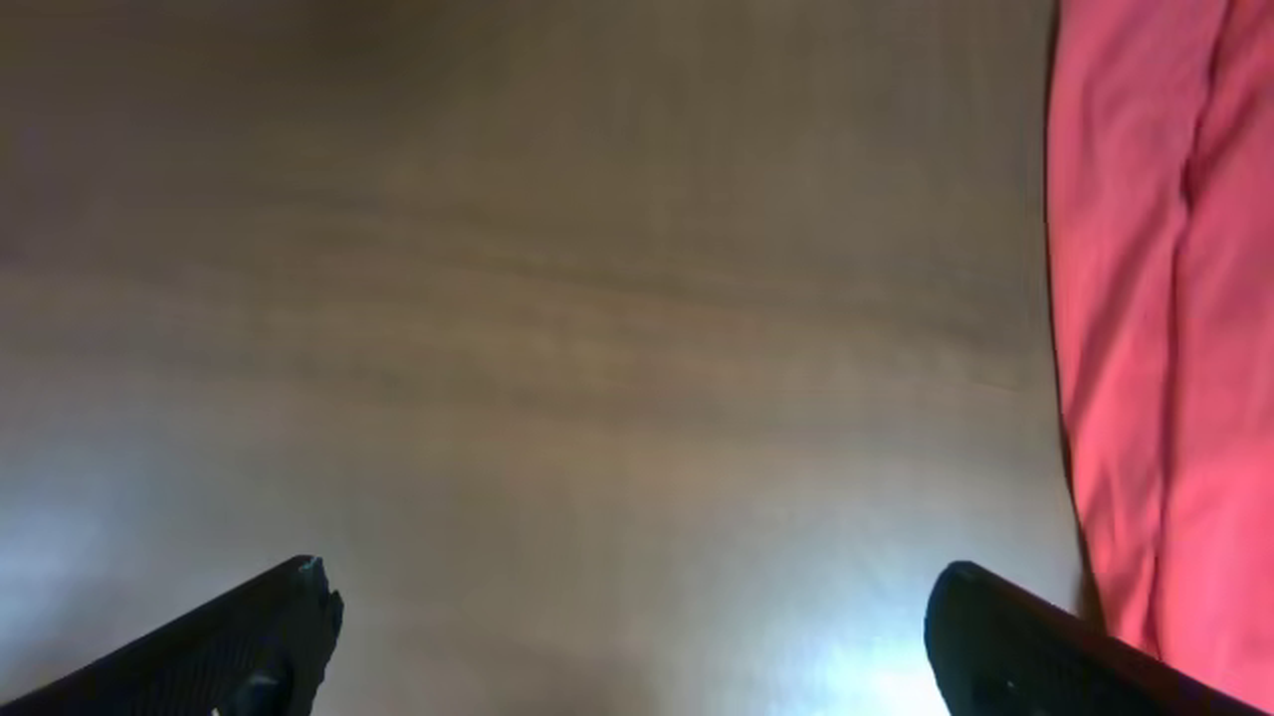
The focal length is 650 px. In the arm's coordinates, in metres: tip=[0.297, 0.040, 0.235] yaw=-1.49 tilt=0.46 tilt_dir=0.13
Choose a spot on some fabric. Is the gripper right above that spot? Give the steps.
Fabric: pixel (1161, 108)
Spot straight below the gripper: (645, 437)
Error right in the image ≈ 0.256 m
Error up in the image ≈ 0.167 m
Image right, in the arm's axes = (cos(yaw), sin(yaw)) = (cos(-1.49), sin(-1.49)) = (0.081, -0.997)
Image up, in the arm's axes = (-sin(yaw), cos(yaw)) = (0.997, 0.081)
Move = error right × image right + error up × image up = 0.256 × (0.081, -0.997) + 0.167 × (0.997, 0.081) = (0.187, -0.242) m
Goal = tip + move = (0.297, 0.040) + (0.187, -0.242) = (0.484, -0.202) m
Length of the move = √(0.187² + (-0.242)²) = 0.306 m
Lined up (within 0.02 m)? 0.306 ≥ 0.02, so no
